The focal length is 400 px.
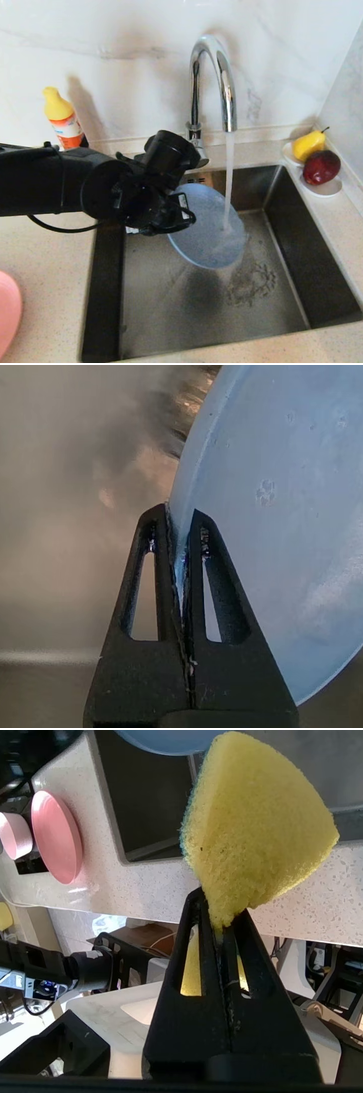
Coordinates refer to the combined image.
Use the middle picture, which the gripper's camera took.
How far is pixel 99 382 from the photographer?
1.200 feet

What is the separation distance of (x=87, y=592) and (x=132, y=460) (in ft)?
0.471

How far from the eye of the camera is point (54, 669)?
15.91 inches

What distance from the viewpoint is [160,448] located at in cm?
39.4

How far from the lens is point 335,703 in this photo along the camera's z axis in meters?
0.393

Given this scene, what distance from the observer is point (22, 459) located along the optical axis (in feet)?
1.205

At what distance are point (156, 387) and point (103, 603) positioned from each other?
222 mm

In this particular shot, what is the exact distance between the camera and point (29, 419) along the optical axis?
360mm

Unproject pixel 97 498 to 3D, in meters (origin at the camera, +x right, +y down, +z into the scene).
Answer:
(-0.084, -0.048, 0.392)

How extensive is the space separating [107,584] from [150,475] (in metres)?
0.121

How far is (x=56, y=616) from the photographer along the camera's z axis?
0.409 meters

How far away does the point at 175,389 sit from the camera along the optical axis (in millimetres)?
382

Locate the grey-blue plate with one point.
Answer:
(322, 496)

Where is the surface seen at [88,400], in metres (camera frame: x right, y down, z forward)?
(-0.088, -0.139, 0.368)

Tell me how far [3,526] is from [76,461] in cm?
9.8
